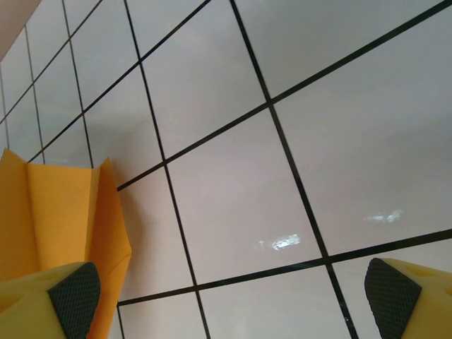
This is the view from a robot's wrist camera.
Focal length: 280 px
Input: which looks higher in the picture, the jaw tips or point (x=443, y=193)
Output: point (x=443, y=193)
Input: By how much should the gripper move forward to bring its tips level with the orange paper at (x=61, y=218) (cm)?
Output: about 10.2 centimeters
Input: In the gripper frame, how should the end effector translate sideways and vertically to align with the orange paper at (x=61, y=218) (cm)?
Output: 12.5 centimeters to the left and 5.1 centimeters down
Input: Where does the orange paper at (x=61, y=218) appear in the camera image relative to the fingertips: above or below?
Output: above
